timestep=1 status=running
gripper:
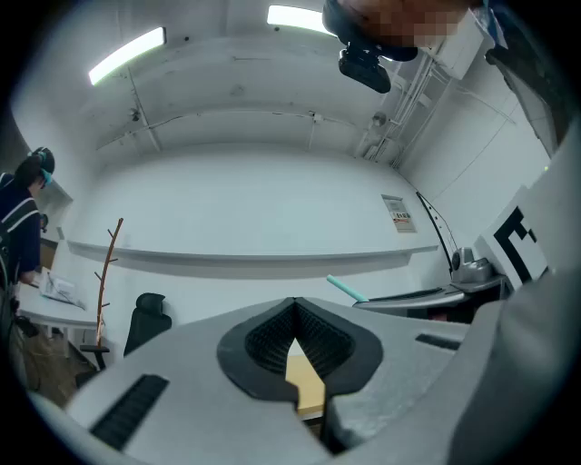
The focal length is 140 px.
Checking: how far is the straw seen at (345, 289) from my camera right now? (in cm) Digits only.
15

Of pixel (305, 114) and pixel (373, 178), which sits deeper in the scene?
pixel (373, 178)

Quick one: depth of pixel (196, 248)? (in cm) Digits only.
99

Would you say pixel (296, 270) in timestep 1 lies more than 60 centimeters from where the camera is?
Yes.

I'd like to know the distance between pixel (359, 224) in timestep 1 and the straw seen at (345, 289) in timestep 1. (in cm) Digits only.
135

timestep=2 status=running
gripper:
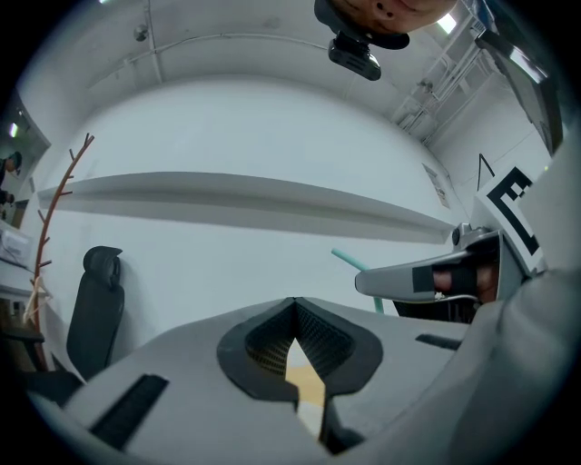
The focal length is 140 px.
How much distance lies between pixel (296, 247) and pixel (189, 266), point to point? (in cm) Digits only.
51

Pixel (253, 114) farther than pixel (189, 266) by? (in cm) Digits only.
21

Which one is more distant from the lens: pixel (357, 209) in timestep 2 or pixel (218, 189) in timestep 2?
pixel (357, 209) in timestep 2

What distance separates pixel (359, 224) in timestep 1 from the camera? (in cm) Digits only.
133

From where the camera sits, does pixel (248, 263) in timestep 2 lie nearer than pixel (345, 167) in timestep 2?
Yes.

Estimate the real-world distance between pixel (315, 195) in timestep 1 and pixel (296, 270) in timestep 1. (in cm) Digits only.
80

